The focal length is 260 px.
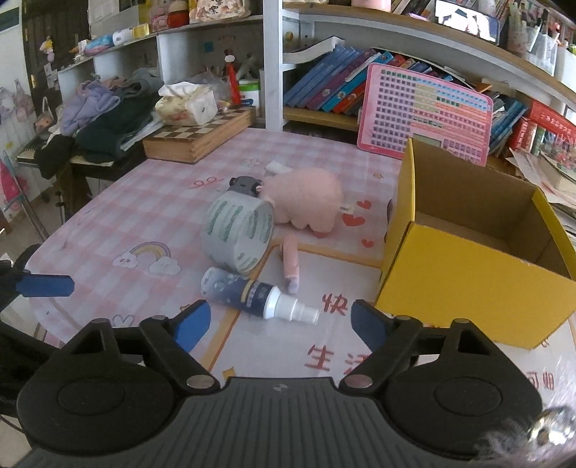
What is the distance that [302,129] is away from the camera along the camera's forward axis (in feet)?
2.175

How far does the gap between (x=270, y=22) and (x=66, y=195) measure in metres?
0.722

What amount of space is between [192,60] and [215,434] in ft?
3.526

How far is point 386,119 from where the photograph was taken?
525mm

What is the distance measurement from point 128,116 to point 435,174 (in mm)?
677

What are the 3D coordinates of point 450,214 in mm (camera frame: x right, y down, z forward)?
(278, -40, 369)

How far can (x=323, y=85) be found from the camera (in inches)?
23.81

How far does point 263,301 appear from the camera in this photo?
0.241 meters

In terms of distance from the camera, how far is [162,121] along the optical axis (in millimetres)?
585

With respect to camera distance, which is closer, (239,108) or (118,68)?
(239,108)

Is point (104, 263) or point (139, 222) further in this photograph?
point (139, 222)

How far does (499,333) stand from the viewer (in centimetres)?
20.9

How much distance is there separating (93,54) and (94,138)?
588mm

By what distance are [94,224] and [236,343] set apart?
0.320m

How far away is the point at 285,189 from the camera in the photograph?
331mm

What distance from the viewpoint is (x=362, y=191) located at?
0.437m

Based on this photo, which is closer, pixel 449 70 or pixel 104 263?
pixel 104 263

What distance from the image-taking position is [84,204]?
65.7 cm

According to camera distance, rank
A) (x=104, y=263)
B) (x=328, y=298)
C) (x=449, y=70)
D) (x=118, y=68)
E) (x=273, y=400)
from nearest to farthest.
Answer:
(x=273, y=400) < (x=328, y=298) < (x=104, y=263) < (x=449, y=70) < (x=118, y=68)

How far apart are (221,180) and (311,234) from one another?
202 mm

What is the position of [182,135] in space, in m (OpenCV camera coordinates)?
(-0.201, -0.218, 0.510)

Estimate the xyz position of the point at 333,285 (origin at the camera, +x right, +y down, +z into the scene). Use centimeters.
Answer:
(6.1, 5.1, 29.2)

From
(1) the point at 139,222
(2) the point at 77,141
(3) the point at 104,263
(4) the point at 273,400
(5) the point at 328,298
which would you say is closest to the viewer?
(4) the point at 273,400
